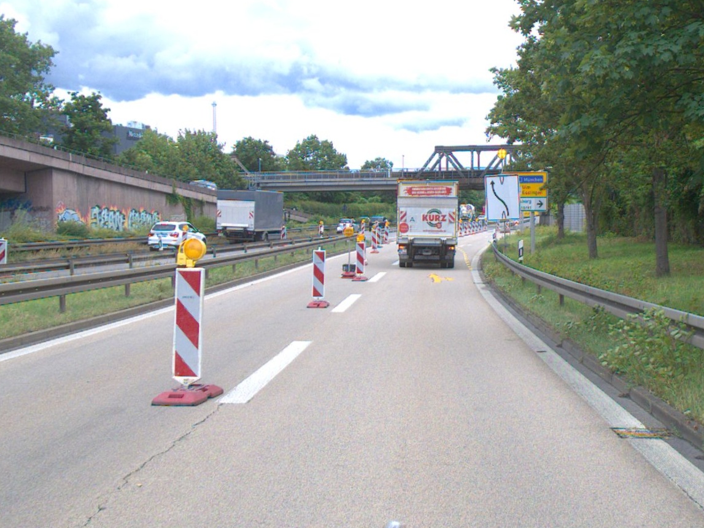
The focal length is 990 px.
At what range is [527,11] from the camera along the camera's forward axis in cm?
1489

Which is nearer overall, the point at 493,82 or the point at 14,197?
the point at 493,82

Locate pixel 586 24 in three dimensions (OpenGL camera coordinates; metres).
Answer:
(3.18, 3.11, -13.21)

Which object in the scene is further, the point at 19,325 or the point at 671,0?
the point at 19,325

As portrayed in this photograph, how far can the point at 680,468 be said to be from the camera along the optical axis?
22.5ft

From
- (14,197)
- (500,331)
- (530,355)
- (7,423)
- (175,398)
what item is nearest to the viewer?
(7,423)

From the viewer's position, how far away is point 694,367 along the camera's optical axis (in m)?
10.7

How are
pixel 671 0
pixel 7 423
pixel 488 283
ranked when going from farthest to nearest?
pixel 488 283 → pixel 671 0 → pixel 7 423

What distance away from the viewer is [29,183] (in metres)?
73.2

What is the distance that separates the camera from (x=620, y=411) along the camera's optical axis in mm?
9282

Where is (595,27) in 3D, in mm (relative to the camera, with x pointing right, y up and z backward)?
(3299, 3055, -13149)

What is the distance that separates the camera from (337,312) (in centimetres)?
2173

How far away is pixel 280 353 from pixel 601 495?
838cm

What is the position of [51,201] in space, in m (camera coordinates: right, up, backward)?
(-21.29, 4.23, -72.87)

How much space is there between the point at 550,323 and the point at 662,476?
1087cm

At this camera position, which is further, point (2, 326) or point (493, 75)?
point (493, 75)

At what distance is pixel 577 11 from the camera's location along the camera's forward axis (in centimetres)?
1408

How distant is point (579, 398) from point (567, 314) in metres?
7.73

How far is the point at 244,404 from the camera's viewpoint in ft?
32.0

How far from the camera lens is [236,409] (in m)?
9.48

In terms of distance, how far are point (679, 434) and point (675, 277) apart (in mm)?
18666

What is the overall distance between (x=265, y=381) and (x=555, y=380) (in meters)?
3.33

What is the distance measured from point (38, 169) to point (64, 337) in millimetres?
58910
